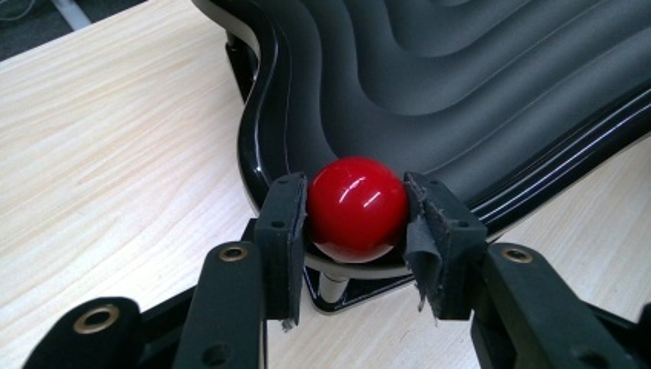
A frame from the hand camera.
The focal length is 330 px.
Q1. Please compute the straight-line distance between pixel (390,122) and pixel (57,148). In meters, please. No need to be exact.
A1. Around 0.28 m, point to point.

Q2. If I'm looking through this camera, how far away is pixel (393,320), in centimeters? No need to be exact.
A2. Depth: 21 cm.

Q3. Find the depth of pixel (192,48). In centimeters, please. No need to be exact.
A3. Close to 34 cm.

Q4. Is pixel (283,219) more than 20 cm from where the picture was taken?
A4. no

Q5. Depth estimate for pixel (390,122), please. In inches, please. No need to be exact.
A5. About 5 in.

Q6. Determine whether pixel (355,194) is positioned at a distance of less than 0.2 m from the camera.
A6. yes

